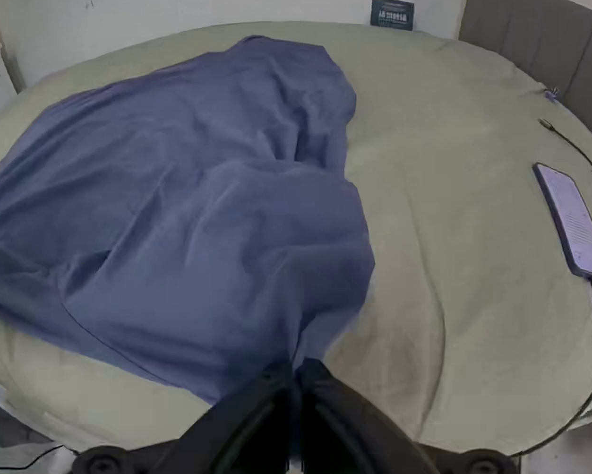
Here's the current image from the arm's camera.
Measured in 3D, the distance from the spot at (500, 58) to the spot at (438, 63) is 13 in.
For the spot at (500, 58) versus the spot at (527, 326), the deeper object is the spot at (500, 58).
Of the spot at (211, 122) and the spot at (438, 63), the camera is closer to the spot at (211, 122).
